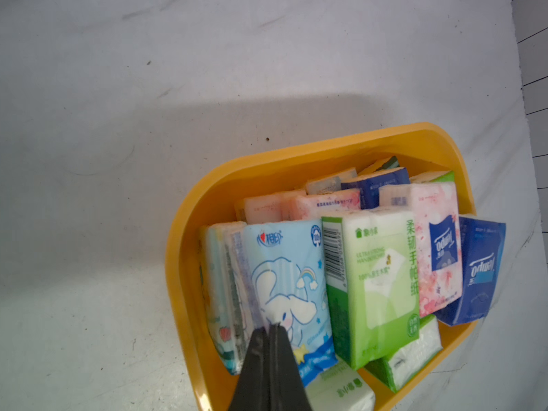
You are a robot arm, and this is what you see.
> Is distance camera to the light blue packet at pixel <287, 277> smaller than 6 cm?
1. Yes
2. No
2. No
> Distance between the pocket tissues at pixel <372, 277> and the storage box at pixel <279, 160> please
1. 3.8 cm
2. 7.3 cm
2. 7.3 cm
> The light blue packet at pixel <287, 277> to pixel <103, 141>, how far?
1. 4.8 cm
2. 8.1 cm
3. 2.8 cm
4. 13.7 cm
4. 13.7 cm
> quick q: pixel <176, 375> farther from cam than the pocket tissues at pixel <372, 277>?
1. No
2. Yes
2. Yes
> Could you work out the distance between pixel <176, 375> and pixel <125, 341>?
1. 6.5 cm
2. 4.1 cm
2. 4.1 cm
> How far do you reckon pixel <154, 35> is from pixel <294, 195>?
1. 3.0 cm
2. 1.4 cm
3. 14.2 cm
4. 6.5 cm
3. 14.2 cm
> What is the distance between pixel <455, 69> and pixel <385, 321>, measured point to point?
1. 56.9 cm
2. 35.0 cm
2. 35.0 cm
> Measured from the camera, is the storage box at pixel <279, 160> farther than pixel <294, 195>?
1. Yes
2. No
2. No
